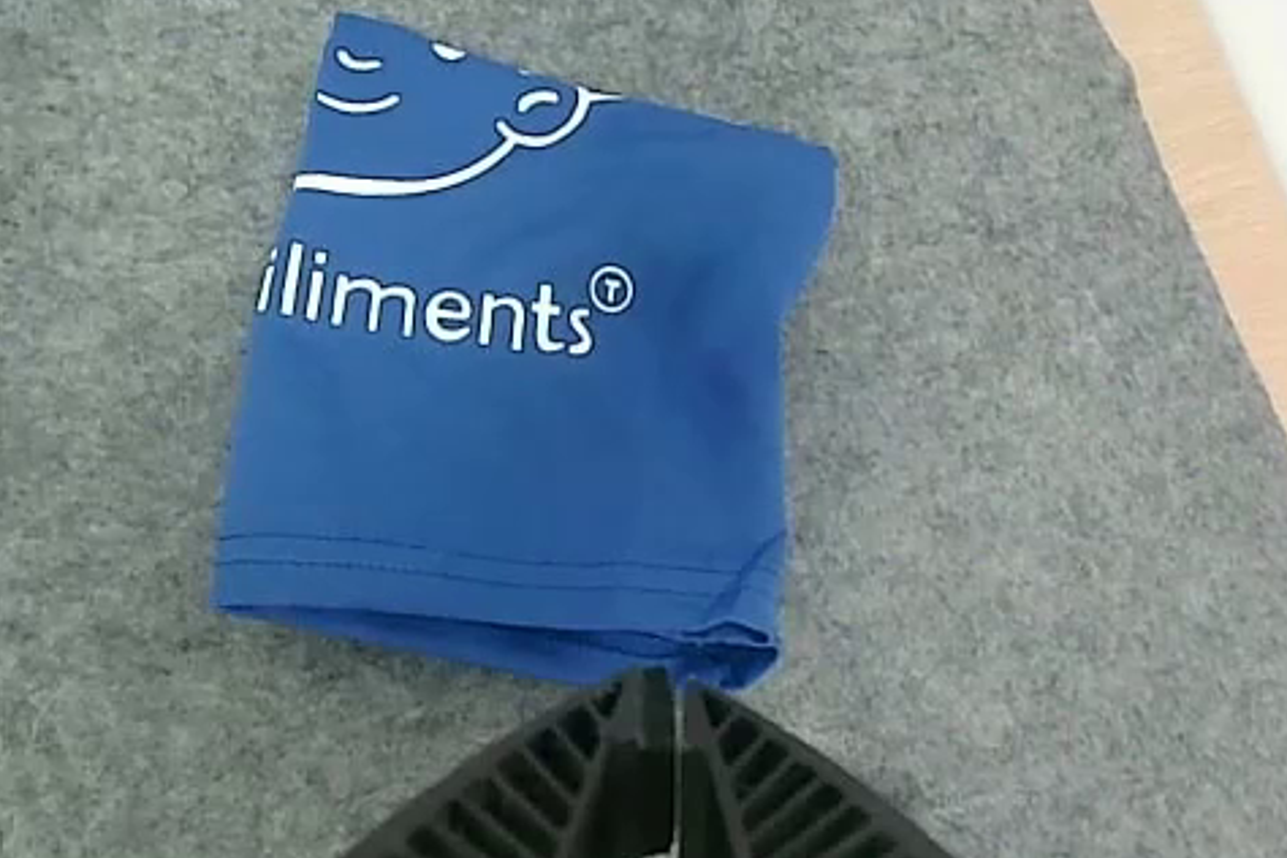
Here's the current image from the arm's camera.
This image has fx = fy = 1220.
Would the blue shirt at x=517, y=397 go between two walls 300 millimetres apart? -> Yes.
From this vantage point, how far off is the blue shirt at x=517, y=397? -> 302 millimetres.
